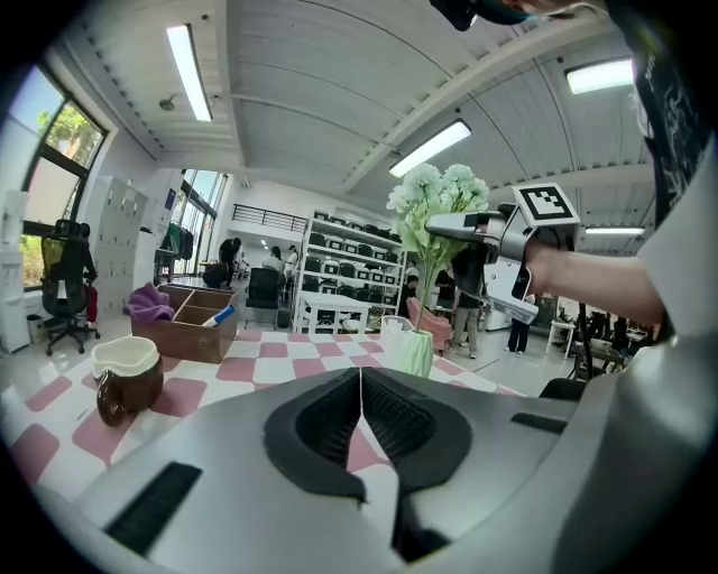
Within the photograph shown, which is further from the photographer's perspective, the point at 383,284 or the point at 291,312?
the point at 383,284

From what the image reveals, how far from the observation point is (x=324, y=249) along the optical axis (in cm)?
267.7

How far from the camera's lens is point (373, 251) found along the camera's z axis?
315.9 centimetres

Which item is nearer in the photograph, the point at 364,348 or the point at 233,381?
the point at 233,381

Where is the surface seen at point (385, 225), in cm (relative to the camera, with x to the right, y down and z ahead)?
(89.4, -203.0, 545.9)

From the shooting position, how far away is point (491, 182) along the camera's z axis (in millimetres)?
2042

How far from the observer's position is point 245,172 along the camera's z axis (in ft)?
7.783

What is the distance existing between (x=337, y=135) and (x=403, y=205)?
251.1 cm

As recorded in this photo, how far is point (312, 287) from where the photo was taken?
2.722 m

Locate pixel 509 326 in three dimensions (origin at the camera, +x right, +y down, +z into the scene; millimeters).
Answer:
(6109, 1646, 5410)

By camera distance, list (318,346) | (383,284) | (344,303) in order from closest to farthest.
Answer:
(318,346)
(344,303)
(383,284)

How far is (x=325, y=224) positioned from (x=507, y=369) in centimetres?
375.0

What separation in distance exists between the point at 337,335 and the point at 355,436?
38.5 centimetres

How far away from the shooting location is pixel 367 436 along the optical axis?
167 mm

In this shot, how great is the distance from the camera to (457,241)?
0.714 ft

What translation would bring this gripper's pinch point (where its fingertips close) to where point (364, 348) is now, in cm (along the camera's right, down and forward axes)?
(0.7, 12.4, 35.7)

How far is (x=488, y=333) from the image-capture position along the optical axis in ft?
14.633

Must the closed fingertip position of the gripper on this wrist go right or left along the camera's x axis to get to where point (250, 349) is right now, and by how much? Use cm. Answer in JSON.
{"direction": "left", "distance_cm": 25.0}

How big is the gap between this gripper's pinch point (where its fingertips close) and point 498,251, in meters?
0.182

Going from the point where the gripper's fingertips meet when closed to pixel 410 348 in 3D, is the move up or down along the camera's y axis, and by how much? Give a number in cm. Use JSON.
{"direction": "down", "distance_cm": 3.5}

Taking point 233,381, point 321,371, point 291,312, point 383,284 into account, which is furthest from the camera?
point 383,284

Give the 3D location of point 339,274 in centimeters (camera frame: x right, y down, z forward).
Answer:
(-32.9, -20.7, 285.5)

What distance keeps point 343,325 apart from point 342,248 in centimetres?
146.4

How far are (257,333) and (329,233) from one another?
117.40 inches

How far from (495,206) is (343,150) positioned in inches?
118.18

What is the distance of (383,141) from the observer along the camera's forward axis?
70.21 inches
